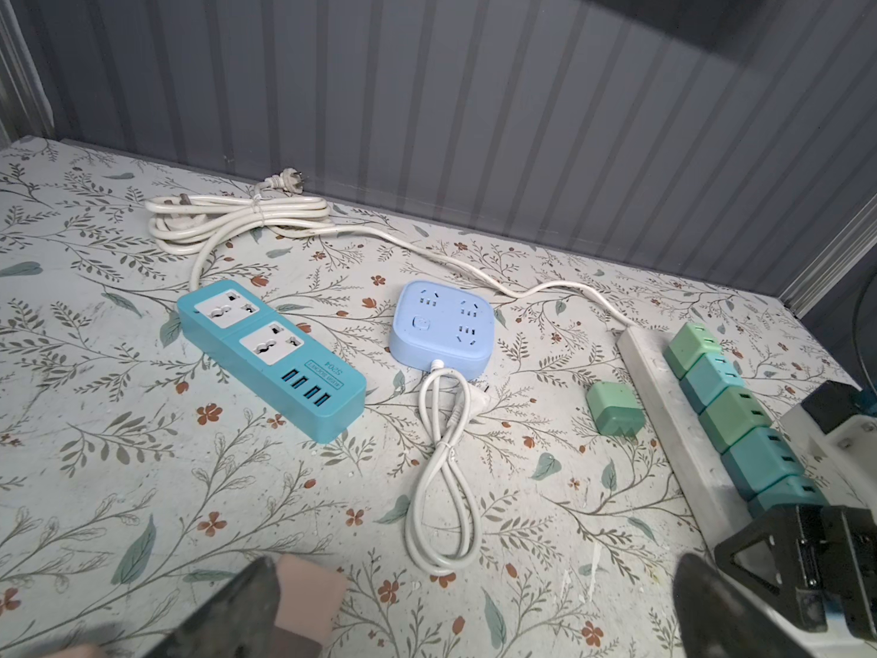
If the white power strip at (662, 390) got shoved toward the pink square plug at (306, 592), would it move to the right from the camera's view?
no
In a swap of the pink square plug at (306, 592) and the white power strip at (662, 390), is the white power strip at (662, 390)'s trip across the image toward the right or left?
left
